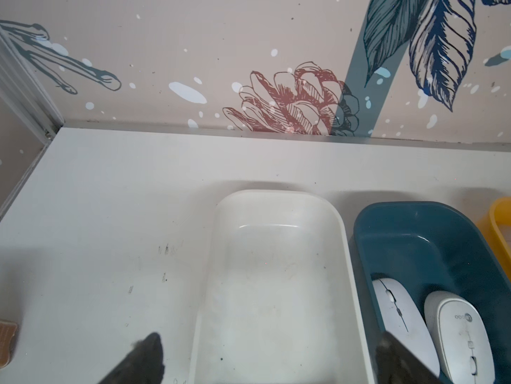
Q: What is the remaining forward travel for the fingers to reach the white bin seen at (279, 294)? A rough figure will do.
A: 16 cm.
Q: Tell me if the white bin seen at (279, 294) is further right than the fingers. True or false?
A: True.
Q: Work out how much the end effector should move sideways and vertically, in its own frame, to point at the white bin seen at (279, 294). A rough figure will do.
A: Right by 1 cm, down by 14 cm.
